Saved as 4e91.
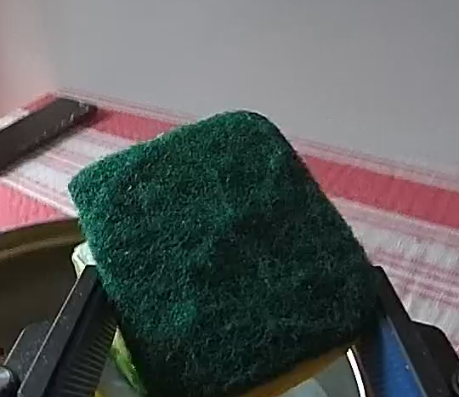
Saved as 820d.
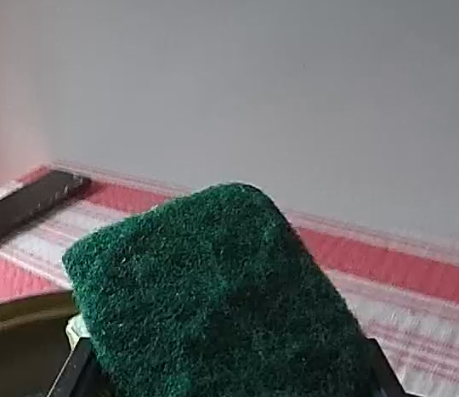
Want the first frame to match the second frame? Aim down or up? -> Up
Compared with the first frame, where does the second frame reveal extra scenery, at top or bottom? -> Top
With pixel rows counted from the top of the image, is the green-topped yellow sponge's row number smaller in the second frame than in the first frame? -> No
